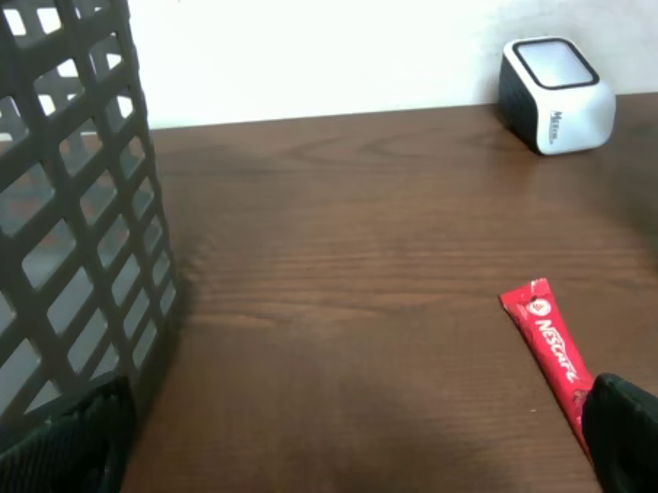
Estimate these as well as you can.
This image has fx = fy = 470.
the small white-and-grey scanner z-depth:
454 millimetres
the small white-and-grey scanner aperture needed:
116 millimetres
